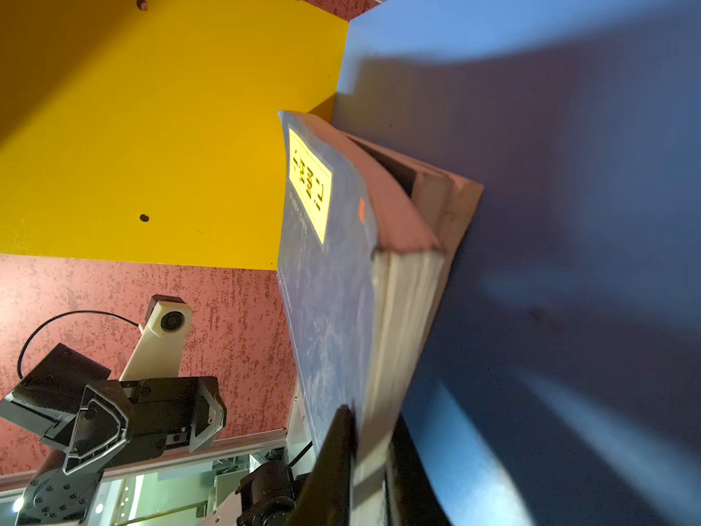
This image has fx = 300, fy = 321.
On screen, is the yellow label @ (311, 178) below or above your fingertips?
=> Above
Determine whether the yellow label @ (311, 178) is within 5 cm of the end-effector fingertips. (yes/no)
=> No
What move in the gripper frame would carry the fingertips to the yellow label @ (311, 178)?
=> Left 2.2 cm; up 5.6 cm; forward 7.4 cm
